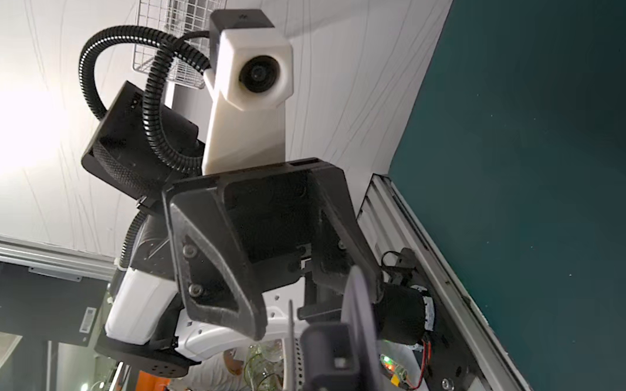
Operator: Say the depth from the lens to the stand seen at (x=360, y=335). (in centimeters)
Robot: 9.2 cm
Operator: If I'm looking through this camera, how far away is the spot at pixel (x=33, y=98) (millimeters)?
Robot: 628 mm
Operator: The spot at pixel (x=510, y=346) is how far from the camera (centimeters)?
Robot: 35.3 cm
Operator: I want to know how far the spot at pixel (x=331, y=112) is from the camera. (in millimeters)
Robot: 673 mm
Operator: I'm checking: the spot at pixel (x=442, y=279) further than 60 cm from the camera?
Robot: No
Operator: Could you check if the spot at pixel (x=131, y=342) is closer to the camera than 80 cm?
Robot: Yes
